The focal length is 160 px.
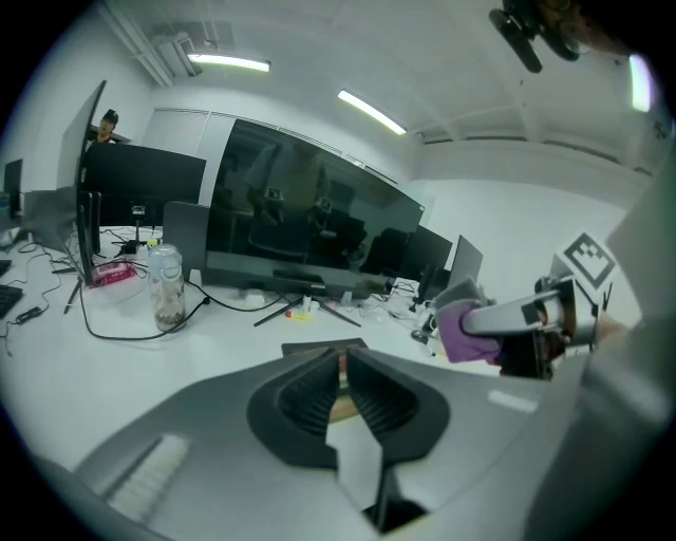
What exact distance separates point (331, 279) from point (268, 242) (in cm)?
21.1

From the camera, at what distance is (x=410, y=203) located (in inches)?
19.62

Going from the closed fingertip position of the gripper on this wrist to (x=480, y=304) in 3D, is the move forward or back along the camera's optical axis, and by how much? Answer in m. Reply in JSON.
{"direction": "forward", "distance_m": 0.023}

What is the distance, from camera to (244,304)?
1.403ft

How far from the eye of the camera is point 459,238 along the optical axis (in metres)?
0.736

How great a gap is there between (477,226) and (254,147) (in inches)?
118.51

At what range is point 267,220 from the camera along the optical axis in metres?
0.346

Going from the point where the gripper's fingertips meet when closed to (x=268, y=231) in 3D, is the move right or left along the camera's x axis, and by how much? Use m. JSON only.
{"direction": "left", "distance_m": 0.182}

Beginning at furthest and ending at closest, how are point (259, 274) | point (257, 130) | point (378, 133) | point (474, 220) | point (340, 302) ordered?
point (378, 133) > point (474, 220) > point (340, 302) > point (259, 274) > point (257, 130)

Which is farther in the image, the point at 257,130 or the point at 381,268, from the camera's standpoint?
the point at 381,268

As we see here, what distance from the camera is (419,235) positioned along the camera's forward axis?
0.987 meters

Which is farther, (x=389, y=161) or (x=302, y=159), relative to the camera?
(x=389, y=161)

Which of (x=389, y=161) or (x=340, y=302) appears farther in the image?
(x=389, y=161)

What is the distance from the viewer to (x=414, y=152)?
3144 millimetres

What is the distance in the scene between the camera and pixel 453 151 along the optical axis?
2.465 metres

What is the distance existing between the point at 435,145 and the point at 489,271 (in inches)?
122.00

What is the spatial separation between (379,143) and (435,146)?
4.601 ft

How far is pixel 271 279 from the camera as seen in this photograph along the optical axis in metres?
0.407

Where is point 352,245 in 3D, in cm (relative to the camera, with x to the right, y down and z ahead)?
(3.3, -7.4, 46.8)

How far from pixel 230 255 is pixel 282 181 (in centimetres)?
21.4

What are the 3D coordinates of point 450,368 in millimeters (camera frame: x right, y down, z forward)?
(351, 315, 405)

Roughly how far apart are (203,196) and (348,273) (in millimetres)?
2910

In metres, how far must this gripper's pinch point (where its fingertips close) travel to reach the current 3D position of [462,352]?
0.127

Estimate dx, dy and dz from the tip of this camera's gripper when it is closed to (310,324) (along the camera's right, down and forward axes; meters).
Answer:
(-0.101, 0.110, 0.347)

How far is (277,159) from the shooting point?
11.79 inches

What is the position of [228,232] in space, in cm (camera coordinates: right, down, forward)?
(-26.0, -8.7, 32.0)

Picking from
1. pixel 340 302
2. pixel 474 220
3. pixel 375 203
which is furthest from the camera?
pixel 474 220
